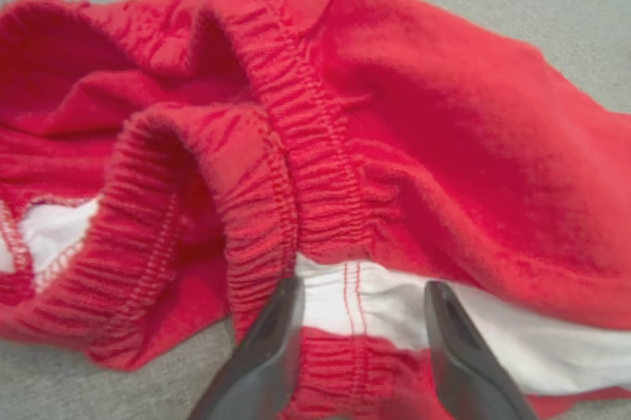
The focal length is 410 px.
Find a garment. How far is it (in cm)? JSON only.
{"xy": [215, 137], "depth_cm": 8.4}
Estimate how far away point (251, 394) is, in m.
0.072
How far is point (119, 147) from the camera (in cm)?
8.2
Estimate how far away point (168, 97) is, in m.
0.110
